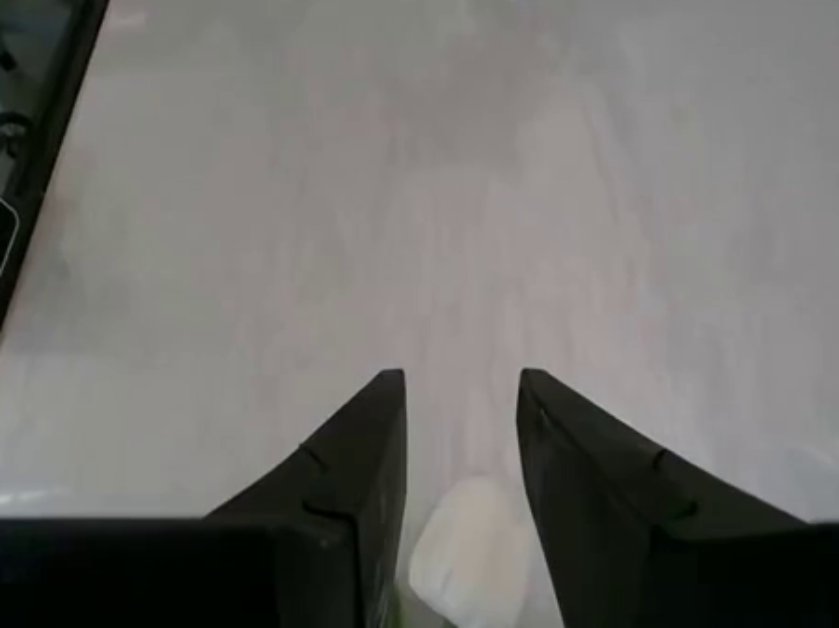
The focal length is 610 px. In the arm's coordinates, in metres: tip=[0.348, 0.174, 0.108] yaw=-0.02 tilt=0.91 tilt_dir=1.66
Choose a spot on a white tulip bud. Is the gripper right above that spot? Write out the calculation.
White tulip bud: at (467, 539)
Going straight down, the gripper lands at: (483, 507)
Offset right in the picture: about -0.006 m
Offset up in the picture: about -0.010 m
Picture right, in the arm's axes = (cos(yaw), sin(yaw)) = (cos(-0.02), sin(-0.02)) = (1.000, -0.020)
Picture up, in the arm's axes = (-sin(yaw), cos(yaw)) = (0.020, 1.000)
Move = offset right * picture right + offset up * picture up = -0.006 * (1.000, -0.020) + (-0.010) * (0.020, 1.000) = (-0.006, -0.010) m
Goal = tip + move = (0.348, 0.174) + (-0.006, -0.010) = (0.342, 0.164) m
Length of the move = sqrt((-0.006)^2 + (-0.010)^2) = 0.012 m
Lined up (within 0.02 m)? 0.012 < 0.02, so yes
